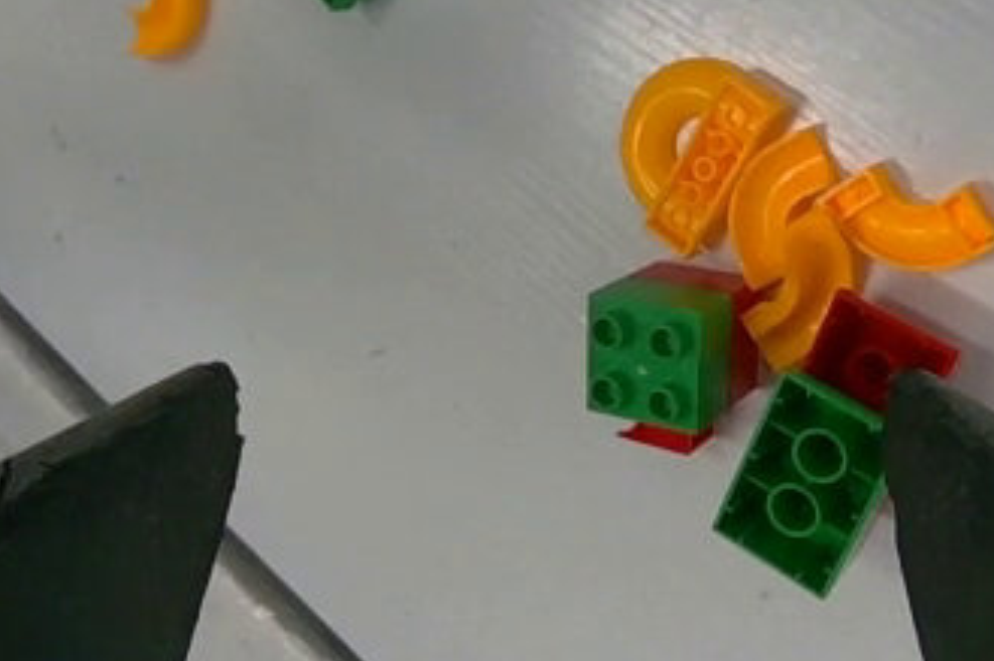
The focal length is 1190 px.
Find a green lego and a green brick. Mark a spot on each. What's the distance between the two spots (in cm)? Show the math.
Green lego: at (657, 336), depth ≈ 29.0 cm
Green brick: at (805, 493), depth ≈ 27.9 cm
Gap across the image ≈ 5.0 cm
Depth gap = 29.0 − 27.9 = 1.1 cm
Total distance = √(gap across the image² + depth gap²) = √(5.0² + 1.1²) = 5.1 cm
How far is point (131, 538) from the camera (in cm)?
11.6
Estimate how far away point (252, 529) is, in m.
0.441
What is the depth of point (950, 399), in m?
0.129
